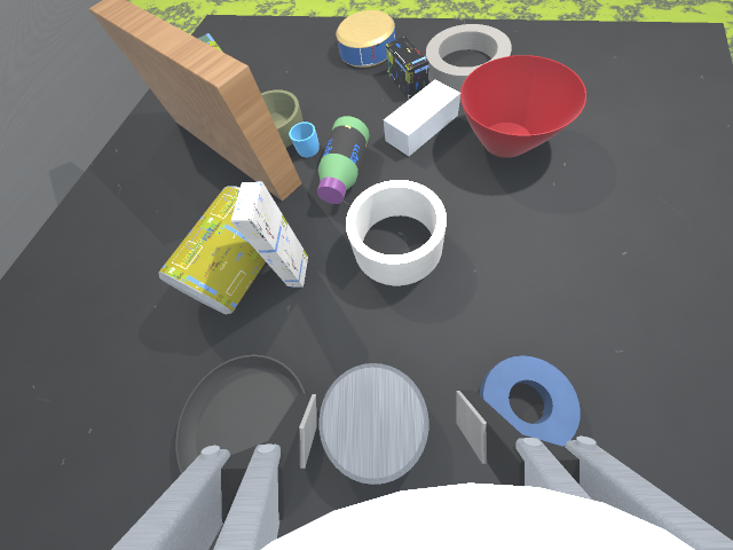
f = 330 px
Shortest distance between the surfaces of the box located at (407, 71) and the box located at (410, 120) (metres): 0.022 meters
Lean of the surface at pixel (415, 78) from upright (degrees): 0°
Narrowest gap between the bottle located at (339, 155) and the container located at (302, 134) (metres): 0.021 meters
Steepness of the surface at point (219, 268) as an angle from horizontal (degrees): 46°
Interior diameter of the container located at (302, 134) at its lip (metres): 0.029 meters
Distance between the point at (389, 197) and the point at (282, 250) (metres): 0.124 meters
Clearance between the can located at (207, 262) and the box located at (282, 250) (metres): 0.009 meters
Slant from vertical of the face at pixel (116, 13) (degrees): 90°
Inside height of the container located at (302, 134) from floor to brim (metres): 0.021 meters
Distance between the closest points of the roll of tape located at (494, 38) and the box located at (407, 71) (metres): 0.013 meters
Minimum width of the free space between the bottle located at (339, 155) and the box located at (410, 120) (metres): 0.020 meters
